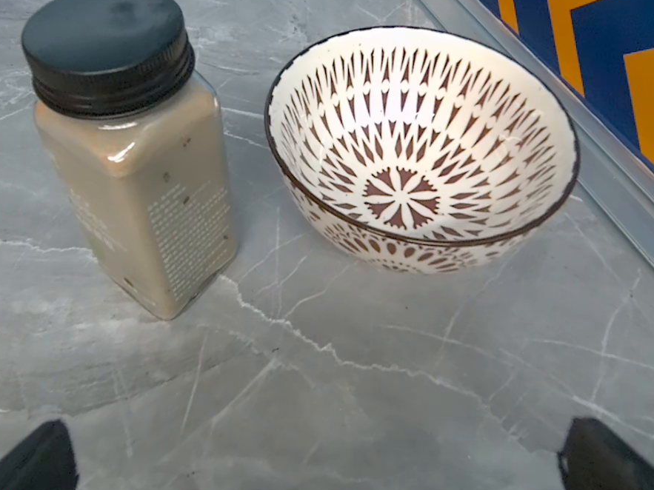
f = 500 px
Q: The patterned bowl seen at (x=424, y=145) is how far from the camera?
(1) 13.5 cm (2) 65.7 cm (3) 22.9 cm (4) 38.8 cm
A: 3
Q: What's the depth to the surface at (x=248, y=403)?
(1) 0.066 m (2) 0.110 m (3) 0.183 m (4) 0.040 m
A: 3
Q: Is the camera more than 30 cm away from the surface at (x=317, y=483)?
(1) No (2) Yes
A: 1
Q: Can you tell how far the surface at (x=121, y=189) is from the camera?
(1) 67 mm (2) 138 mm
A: 2
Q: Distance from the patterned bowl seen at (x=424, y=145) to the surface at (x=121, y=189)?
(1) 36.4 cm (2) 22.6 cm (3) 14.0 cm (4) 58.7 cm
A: 3
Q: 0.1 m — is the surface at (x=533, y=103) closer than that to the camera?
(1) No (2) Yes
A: 1
